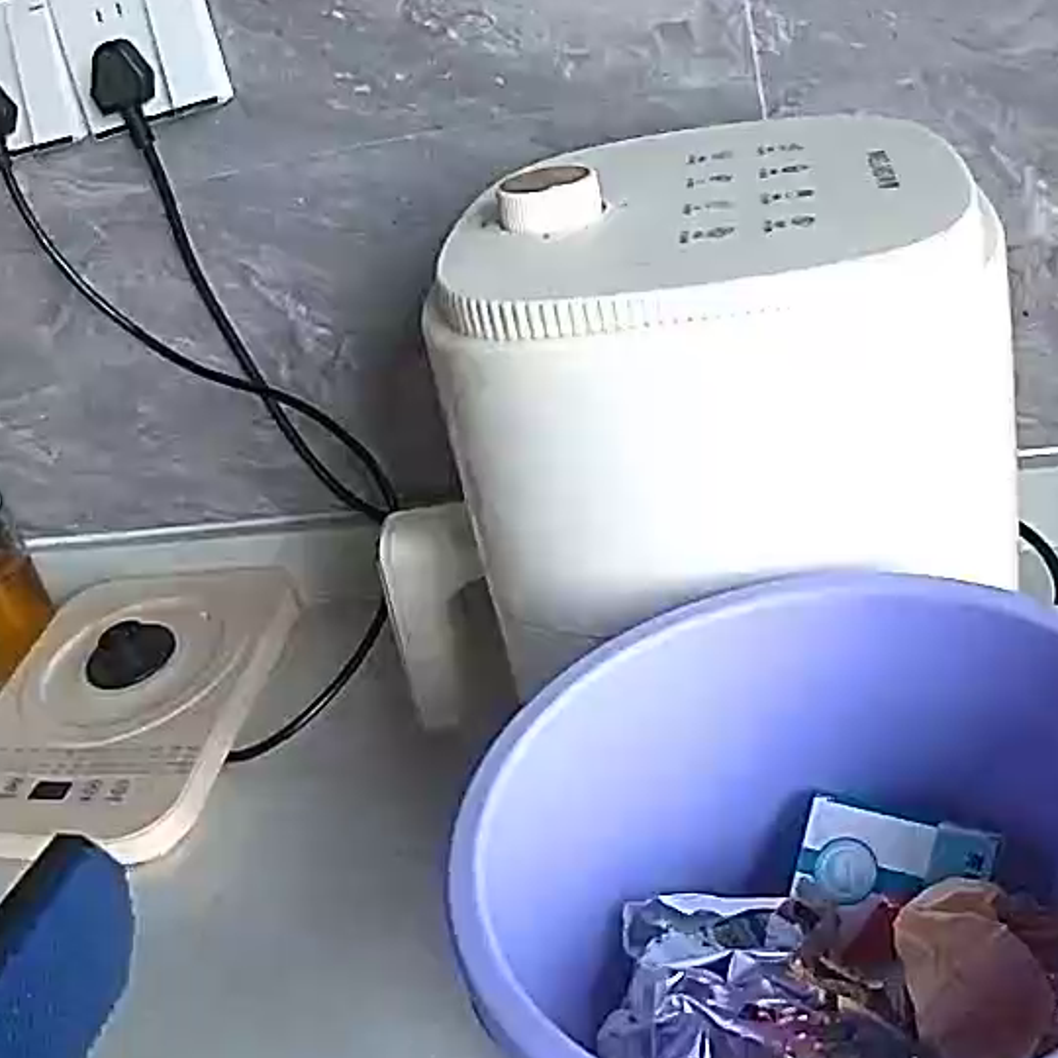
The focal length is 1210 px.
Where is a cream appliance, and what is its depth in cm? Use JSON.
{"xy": [714, 355], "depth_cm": 35.0}
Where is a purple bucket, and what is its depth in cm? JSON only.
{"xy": [671, 761], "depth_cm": 36.9}
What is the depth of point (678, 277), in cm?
35.6
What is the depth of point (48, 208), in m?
0.61
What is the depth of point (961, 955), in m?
0.29
